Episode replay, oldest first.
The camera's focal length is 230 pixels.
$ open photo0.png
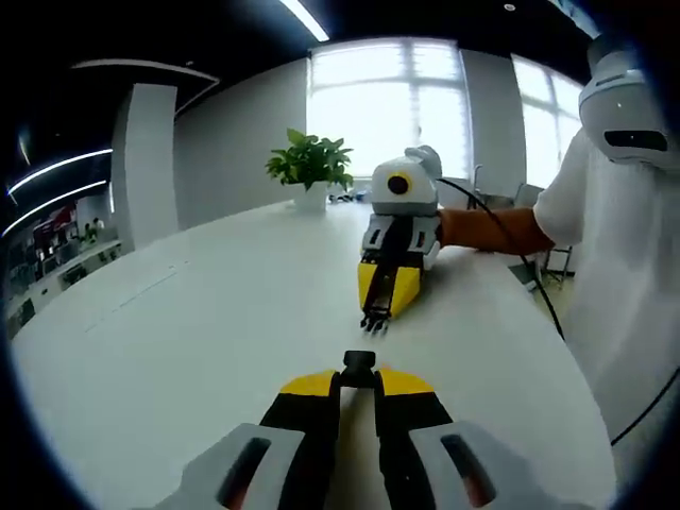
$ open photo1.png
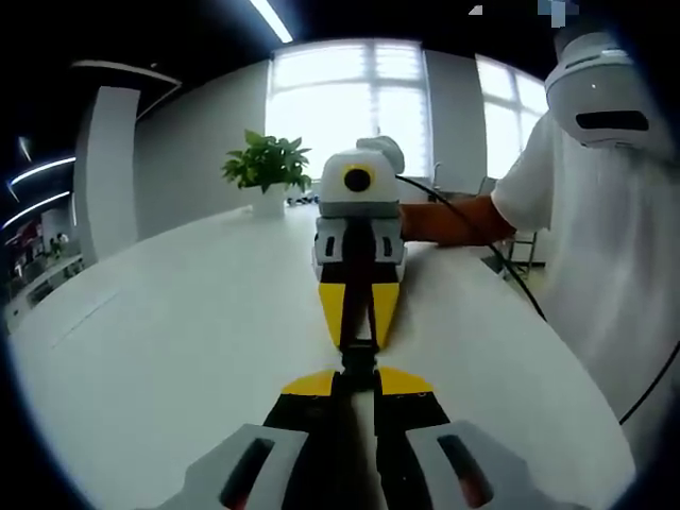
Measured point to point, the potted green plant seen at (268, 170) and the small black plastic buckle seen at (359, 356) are 81.3 cm apart.
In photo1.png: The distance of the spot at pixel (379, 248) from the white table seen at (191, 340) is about 17.7 cm.
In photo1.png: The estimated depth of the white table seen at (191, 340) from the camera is 13.8 cm.
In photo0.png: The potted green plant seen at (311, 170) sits 81.8 cm from the camera.
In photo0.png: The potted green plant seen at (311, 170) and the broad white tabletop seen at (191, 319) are 76.3 cm apart.
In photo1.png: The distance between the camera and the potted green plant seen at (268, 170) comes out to 75.8 cm.
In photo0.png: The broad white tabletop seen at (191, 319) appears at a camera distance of 18.7 cm.
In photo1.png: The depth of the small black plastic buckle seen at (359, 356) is 13.2 cm.
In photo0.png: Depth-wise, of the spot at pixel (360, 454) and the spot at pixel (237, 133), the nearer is the spot at pixel (360, 454).
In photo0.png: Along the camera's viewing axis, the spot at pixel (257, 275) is 29.1 cm out.
